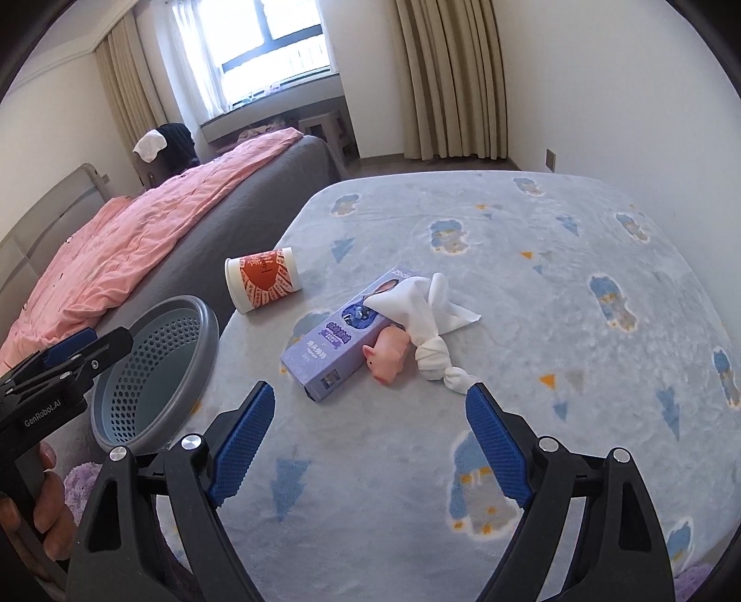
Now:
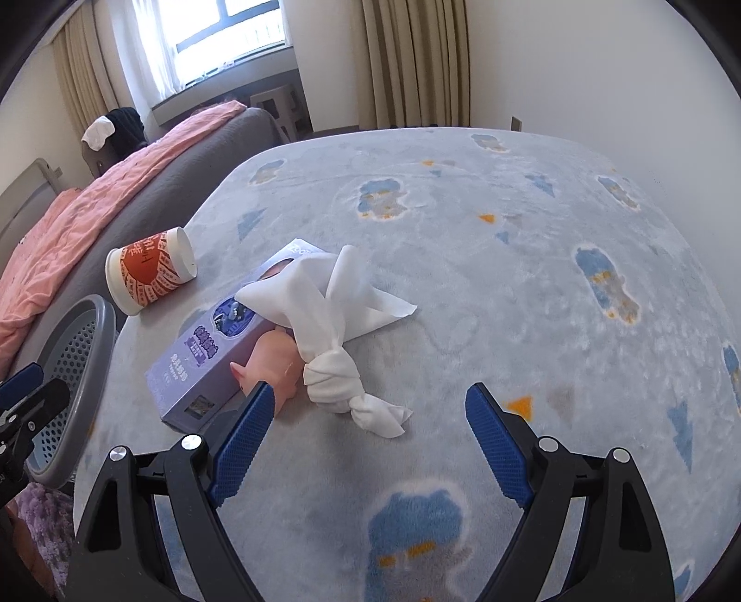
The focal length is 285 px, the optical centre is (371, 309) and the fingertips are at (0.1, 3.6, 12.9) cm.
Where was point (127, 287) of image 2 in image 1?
[246, 290]
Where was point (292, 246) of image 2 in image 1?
[394, 270]
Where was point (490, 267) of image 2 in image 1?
[529, 291]
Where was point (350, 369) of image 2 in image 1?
[445, 349]
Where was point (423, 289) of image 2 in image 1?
[484, 304]
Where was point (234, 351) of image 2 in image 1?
[364, 338]
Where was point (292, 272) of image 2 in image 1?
[409, 287]
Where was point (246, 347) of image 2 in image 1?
[373, 336]
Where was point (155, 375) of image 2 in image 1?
[293, 356]
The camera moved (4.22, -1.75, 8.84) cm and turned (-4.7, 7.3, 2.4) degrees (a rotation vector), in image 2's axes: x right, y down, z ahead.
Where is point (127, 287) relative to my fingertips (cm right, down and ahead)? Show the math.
Match in image 1: (246, 290)
Lens distortion: too large to triangulate
Depth ≈ 18.3 cm
Right of the camera ≈ -21.8 cm
Down from the camera ≈ -2.0 cm
From the fingertips = (right, down, depth) − fingertips = (-21.8, -2.0, 18.3) − (0.1, 3.6, 12.9) = (-21.9, -5.6, 5.4) cm
If I closed now, would that point be between the fingertips? no
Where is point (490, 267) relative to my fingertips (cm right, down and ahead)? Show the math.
Match in image 1: (529, 291)
Lens distortion: too large to triangulate
Depth ≈ 20.0 cm
Right of the camera ≈ 9.0 cm
Down from the camera ≈ -3.2 cm
From the fingertips = (right, down, depth) − fingertips = (9.0, -3.2, 20.0) − (0.1, 3.6, 12.9) = (8.9, -6.8, 7.1) cm
If I closed now, would that point be between the fingertips? no
